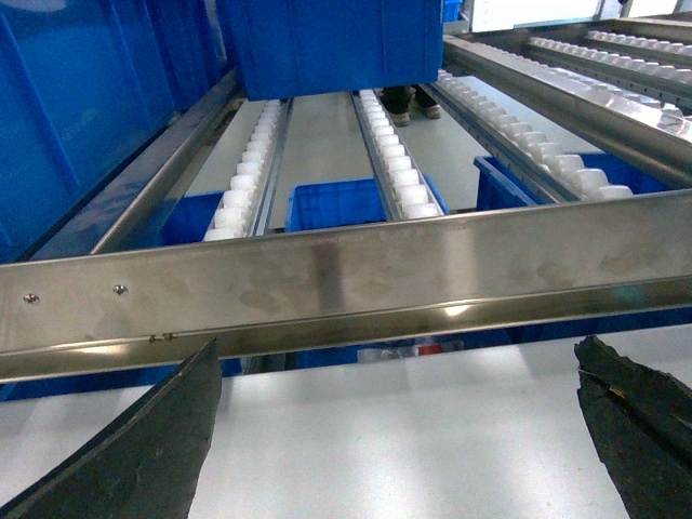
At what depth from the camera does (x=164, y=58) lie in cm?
60.6

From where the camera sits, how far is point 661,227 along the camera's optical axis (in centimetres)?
26.9

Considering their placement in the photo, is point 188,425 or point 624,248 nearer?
point 188,425

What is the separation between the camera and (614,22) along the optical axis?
114.0cm

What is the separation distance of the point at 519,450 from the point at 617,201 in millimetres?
197

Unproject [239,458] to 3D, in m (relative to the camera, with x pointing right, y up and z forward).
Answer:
(-0.089, -0.151, 0.340)

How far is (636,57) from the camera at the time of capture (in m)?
0.939

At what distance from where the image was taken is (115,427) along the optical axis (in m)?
0.072

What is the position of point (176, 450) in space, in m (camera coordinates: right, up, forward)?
(-0.033, -0.035, 0.082)

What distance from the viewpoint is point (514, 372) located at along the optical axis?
380mm

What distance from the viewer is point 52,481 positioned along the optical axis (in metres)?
0.061

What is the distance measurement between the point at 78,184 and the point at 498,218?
1.162 feet

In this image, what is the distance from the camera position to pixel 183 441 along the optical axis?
0.084m

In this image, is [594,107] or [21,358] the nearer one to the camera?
[21,358]

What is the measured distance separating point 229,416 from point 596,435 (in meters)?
0.329

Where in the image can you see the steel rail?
[346,288]

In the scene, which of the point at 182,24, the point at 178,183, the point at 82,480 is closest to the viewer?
the point at 82,480

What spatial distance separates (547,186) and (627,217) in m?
0.150
